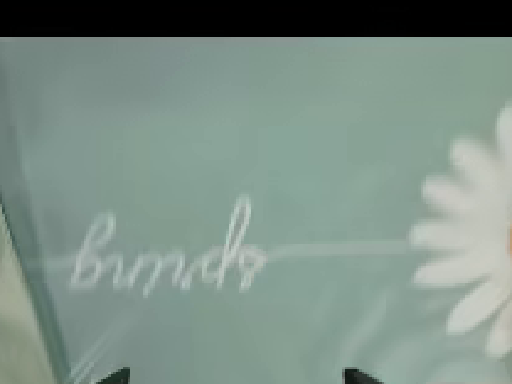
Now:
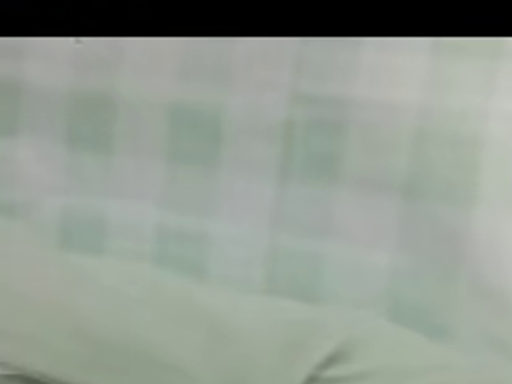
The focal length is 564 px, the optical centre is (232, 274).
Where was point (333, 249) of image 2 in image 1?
out of view
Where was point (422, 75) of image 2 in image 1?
out of view
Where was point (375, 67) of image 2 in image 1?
out of view
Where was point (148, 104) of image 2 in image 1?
out of view
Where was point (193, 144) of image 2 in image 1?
out of view
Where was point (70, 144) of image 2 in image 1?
out of view
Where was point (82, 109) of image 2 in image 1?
out of view
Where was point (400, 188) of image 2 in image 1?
out of view
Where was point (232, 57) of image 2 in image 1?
out of view
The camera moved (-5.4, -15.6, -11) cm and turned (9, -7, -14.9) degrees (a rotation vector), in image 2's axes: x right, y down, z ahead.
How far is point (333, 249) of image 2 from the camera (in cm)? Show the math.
Match in image 1: out of view, so can't triangulate
Estimated depth ≈ 36.4 cm
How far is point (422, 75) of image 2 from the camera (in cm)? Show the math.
Match in image 1: out of view, so can't triangulate
Estimated depth ≈ 33.7 cm
